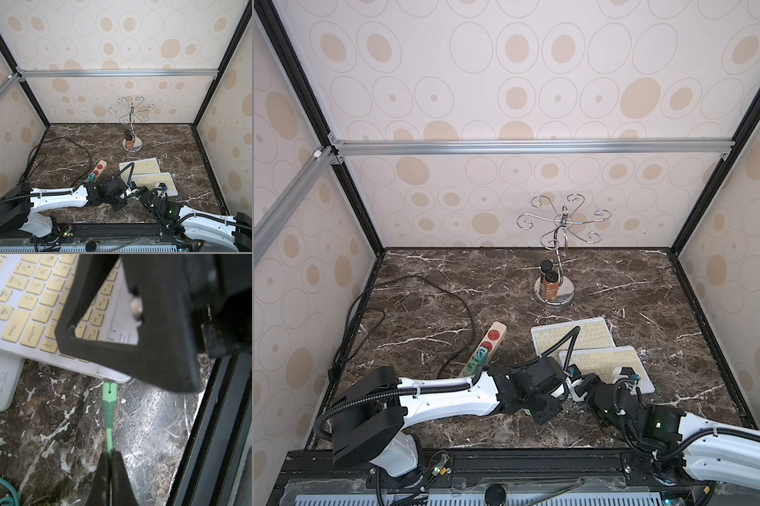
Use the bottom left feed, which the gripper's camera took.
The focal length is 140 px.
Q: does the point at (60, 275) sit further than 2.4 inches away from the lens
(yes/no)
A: yes
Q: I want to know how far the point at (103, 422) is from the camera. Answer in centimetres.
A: 15.8 centimetres
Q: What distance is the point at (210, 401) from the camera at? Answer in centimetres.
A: 18.4 centimetres
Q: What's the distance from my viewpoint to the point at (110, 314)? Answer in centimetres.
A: 14.4 centimetres
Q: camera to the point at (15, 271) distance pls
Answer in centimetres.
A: 12.8 centimetres
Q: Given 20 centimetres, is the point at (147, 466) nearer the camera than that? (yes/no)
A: yes
